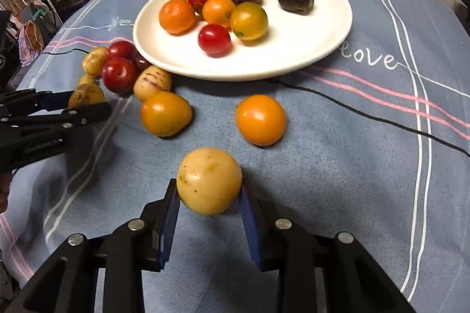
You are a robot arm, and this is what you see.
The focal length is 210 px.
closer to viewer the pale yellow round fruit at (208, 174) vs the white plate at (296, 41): pale yellow round fruit
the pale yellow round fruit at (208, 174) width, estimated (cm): 3
